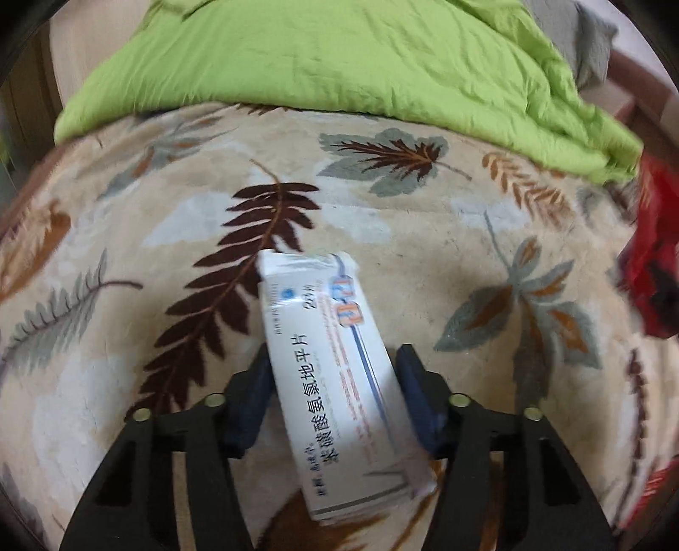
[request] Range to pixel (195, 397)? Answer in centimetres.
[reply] about 10.0cm
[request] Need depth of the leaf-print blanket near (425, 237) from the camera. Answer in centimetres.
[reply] about 17.4cm
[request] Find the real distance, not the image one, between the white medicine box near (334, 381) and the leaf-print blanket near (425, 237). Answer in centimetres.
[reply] about 12.0cm
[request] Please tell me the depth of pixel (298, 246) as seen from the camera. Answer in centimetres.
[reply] about 15.7cm
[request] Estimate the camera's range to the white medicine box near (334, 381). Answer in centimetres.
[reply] about 10.0cm
